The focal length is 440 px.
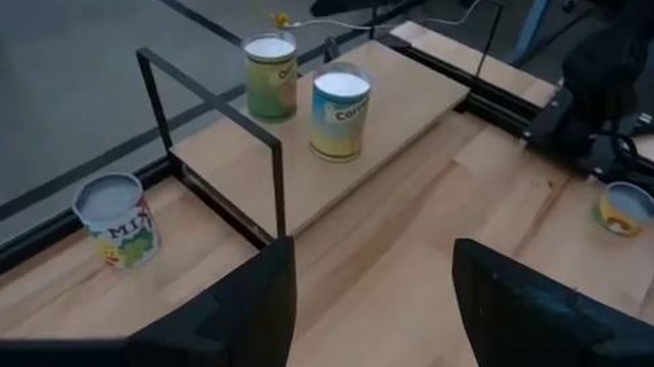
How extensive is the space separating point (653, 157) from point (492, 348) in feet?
2.412

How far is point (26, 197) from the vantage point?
1.624 m

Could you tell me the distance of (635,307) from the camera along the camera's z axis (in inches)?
18.55

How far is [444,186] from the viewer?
582mm

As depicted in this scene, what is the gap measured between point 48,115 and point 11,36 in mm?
789

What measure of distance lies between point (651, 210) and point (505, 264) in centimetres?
57.9

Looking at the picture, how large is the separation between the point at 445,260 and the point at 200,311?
1.534ft

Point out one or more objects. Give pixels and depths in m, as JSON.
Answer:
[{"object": "green label", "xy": [271, 75], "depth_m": 0.533}]

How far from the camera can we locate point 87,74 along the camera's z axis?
2169mm

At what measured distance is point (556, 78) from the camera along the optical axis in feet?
7.513

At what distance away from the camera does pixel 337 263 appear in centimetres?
49.0

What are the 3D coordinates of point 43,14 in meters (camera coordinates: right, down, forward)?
(-1.627, -0.974, 2.531)

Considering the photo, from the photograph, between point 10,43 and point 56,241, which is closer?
point 56,241

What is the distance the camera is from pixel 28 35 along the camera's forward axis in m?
2.370

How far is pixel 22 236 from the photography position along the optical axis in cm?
47.3

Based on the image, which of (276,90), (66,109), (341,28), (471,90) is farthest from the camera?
(341,28)

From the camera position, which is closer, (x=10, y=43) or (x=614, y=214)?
(x=614, y=214)

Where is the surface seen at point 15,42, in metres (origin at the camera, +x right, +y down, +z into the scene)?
(-1.638, -0.744, 2.322)
